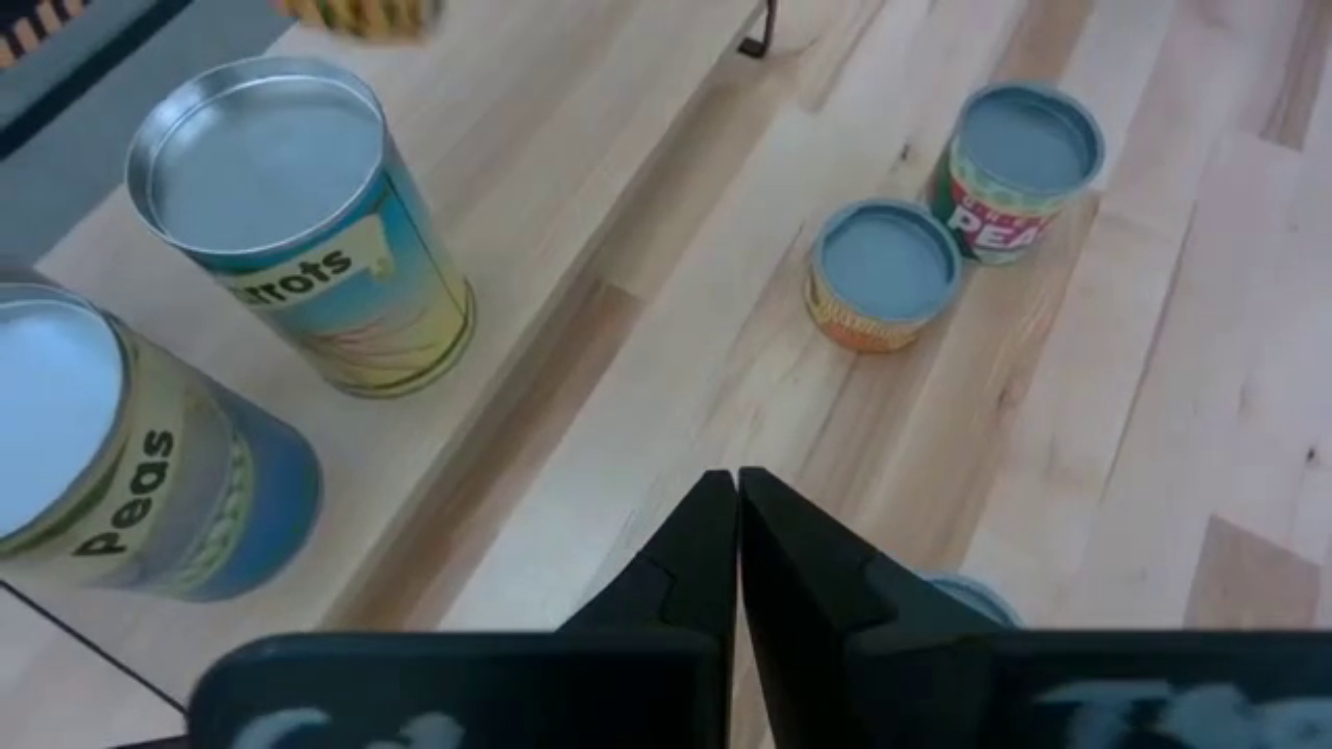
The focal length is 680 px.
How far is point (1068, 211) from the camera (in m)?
0.354
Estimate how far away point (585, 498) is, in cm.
29.3
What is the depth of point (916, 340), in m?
0.323
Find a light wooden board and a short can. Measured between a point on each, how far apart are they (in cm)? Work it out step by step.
Light wooden board: at (538, 100), depth ≈ 31.6 cm
Short can: at (885, 261), depth ≈ 30.8 cm
Gap in the image plane ≈ 17.8 cm
Depth gap = 31.6 - 30.8 = 0.8 cm
Straight-line distance = √(gap in the image plane² + depth gap²) = √(17.8² + 0.8²) = 17.8 cm
